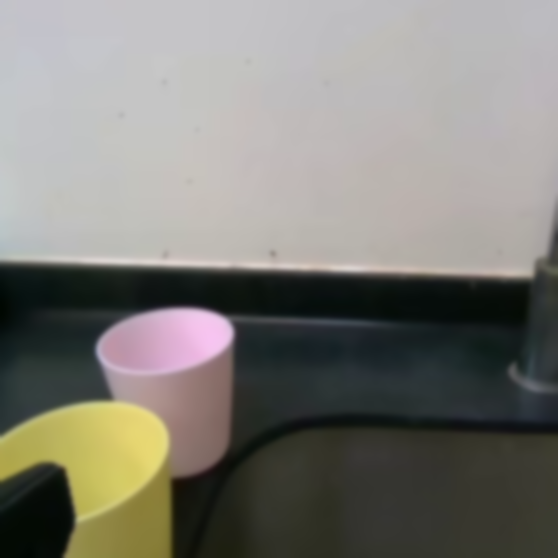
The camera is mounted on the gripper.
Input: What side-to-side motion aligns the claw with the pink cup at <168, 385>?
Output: 93 millimeters to the left.
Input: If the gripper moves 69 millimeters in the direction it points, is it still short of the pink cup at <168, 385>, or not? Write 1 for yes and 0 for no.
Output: 1
